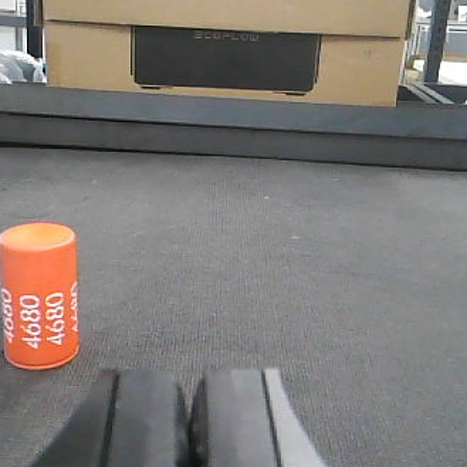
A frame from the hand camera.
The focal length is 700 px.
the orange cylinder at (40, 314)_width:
0.043 m
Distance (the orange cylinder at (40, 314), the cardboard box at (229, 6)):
0.606 m
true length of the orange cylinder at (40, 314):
0.089 m
